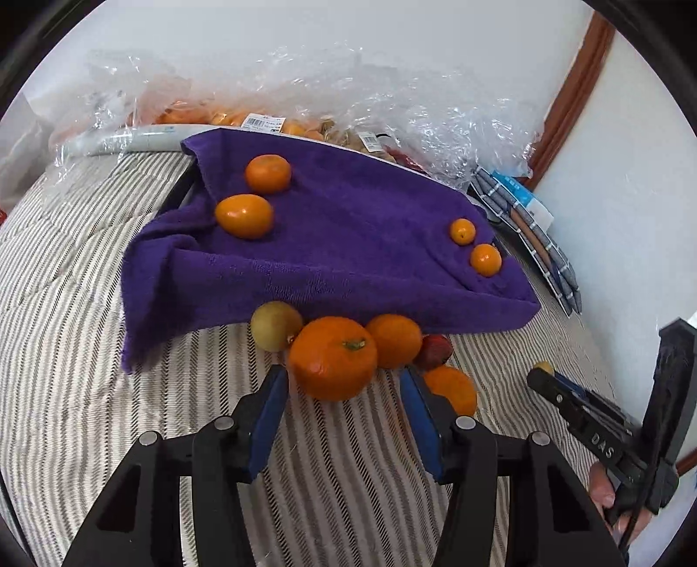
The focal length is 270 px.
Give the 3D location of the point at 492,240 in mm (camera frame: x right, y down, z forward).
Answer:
(177, -73, 279)

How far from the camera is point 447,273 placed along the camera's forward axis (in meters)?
0.237

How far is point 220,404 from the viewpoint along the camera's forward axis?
11.2cm

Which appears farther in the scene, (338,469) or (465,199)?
(465,199)

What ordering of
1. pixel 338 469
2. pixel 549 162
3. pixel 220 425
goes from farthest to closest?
pixel 549 162 → pixel 338 469 → pixel 220 425

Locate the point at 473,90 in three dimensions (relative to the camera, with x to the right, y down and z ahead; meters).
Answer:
(0.193, -0.314, 0.269)

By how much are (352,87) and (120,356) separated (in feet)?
1.436

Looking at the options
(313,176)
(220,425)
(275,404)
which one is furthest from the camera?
(313,176)

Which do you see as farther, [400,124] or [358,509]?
[400,124]

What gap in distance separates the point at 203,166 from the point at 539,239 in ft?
1.476

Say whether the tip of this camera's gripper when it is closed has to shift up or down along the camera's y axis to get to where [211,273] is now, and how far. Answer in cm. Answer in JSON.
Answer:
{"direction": "up", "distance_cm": 4.8}

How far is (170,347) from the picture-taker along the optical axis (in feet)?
0.386

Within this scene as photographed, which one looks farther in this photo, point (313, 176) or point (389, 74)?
point (389, 74)

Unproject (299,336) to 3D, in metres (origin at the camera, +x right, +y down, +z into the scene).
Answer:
(-0.021, 0.016, 0.125)

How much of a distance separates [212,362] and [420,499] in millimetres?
131

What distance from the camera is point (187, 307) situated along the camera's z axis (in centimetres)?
12.1

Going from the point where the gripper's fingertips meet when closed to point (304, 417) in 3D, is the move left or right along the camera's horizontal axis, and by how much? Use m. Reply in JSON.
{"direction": "left", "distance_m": 0.019}

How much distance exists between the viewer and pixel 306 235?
200mm

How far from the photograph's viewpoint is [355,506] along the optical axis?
3.94 inches

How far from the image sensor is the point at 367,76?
30.9 centimetres

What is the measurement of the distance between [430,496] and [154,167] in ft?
1.197

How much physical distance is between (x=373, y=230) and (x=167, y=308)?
17.6cm

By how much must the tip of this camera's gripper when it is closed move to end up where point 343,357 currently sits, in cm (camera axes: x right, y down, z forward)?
(0.0, -1.1, -1.7)

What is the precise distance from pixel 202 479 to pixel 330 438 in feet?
0.277

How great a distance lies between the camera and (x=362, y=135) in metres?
0.325

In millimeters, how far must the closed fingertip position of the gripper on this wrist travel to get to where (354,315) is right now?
37

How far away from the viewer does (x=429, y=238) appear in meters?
0.257
